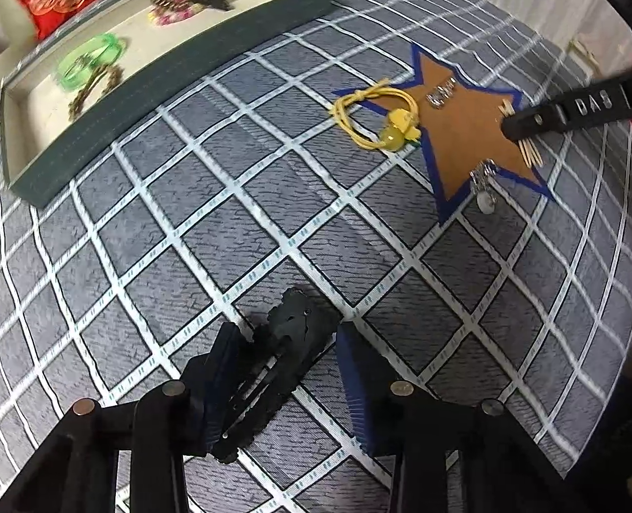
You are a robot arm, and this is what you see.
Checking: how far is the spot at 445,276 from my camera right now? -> 14 cm
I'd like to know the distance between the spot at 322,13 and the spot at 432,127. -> 15 cm
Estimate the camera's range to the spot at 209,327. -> 13 cm
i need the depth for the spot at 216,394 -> 8 cm
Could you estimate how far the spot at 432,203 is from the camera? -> 15 cm
